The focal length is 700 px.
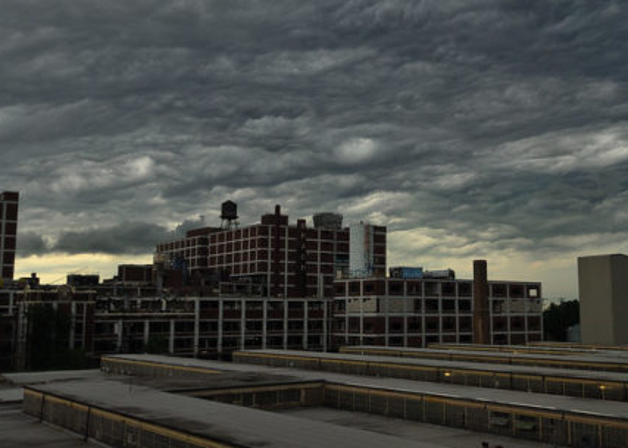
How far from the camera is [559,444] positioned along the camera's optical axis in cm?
4944

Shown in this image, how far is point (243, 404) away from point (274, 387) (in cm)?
351

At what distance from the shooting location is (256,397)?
216 feet

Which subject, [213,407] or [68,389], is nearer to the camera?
[213,407]

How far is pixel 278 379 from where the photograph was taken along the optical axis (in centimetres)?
6977

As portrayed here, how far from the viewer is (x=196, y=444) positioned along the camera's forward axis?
4085 cm

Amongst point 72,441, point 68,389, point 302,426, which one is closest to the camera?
point 302,426

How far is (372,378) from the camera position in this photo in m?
80.0

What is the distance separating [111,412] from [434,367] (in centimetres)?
4013

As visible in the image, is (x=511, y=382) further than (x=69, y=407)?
Yes

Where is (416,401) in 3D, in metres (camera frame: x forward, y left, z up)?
(59.98, -8.85, -15.29)

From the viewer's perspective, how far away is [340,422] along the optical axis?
198 feet

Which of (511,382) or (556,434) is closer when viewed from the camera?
(556,434)

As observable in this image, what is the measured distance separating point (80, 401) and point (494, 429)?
32063 mm

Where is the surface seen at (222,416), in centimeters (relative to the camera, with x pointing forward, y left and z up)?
(4666, 596, -1269)

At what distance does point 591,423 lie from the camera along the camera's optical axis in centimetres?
4787

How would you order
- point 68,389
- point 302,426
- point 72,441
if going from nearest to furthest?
point 302,426, point 72,441, point 68,389

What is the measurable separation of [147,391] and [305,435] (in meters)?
24.7

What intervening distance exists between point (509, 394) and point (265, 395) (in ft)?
73.5

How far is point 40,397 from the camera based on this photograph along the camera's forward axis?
2499 inches

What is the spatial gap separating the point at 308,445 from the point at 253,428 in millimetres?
6164

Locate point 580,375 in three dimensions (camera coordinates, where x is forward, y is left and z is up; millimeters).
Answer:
(67471, -25998, -14837)

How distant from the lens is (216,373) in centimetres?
8005
